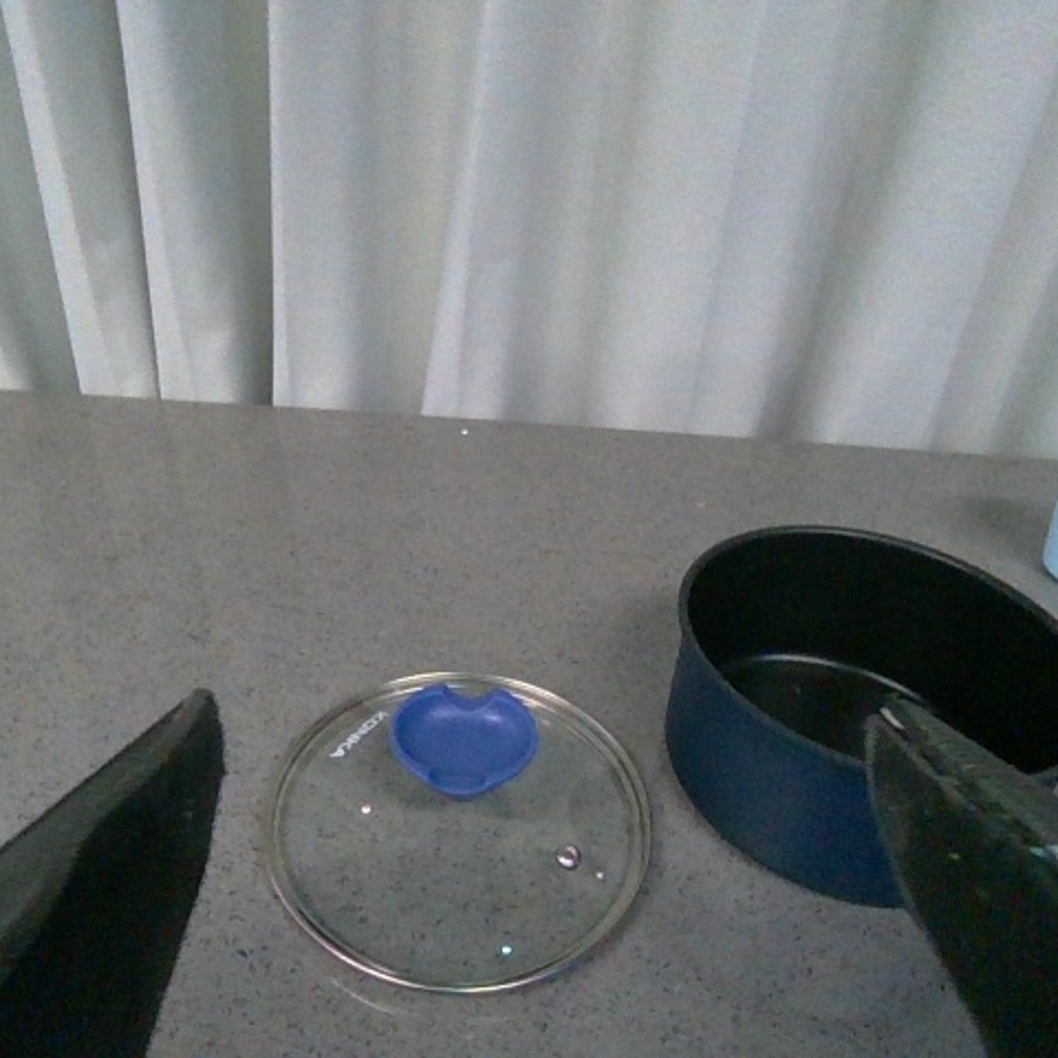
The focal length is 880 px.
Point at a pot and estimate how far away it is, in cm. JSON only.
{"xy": [814, 627], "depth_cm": 47.4}
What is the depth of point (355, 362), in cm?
73.3
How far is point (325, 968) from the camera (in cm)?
32.7
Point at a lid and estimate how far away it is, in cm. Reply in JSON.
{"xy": [461, 821], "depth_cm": 38.8}
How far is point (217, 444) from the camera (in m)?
0.714
